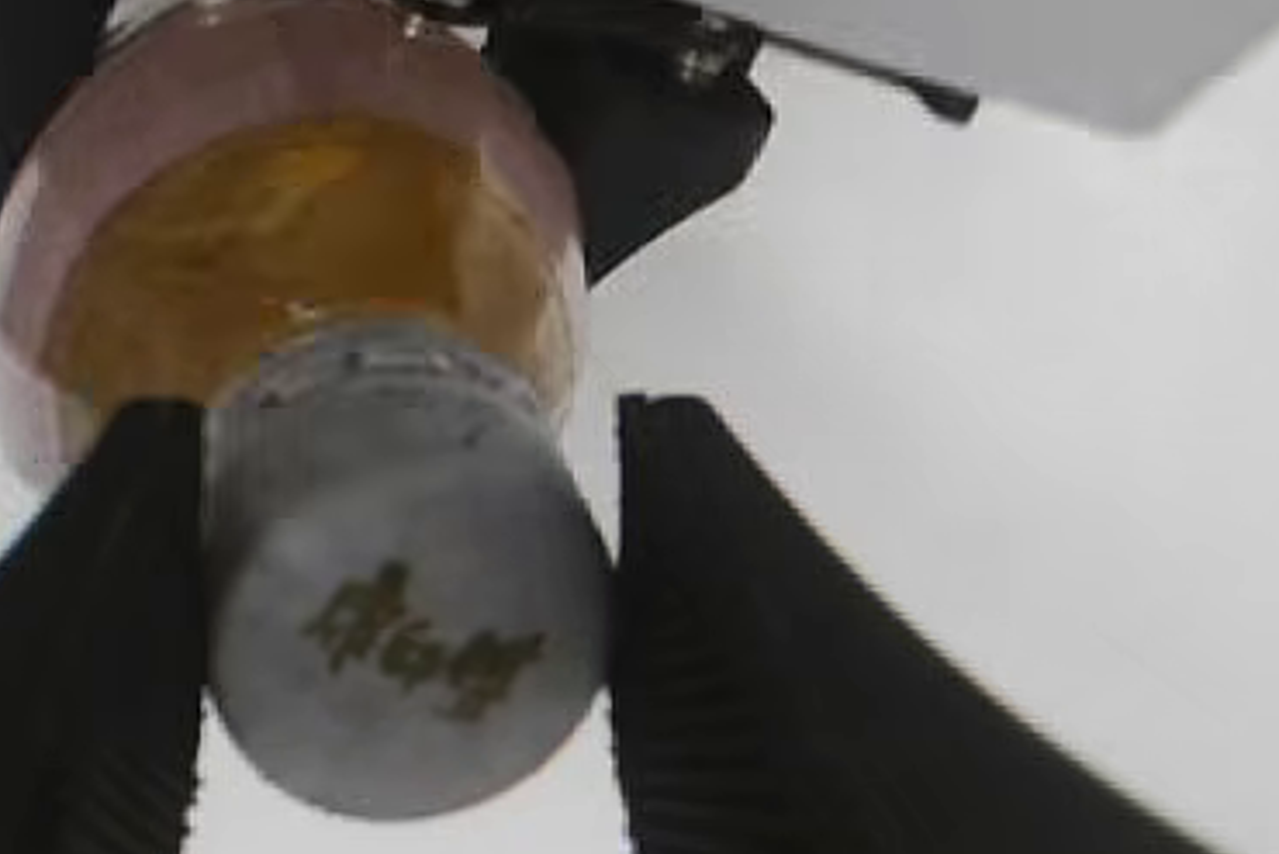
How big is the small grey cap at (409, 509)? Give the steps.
Actual size ≈ 3.3 cm
Edges: (409, 323), (409, 817)
Size in the image = 817 - 323 = 494 px
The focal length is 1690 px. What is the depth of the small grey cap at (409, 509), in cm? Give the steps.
Depth = focal length * actual size / size in the image = 1690 * 3.3 / 494 = 11.3 cm
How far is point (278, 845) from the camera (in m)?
0.378
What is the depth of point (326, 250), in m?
0.142
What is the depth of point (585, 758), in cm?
39.5
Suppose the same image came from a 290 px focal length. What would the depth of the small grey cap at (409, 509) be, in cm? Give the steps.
Depth = focal length * actual size / size in the image = 290 * 3.3 / 494 = 1.9 cm
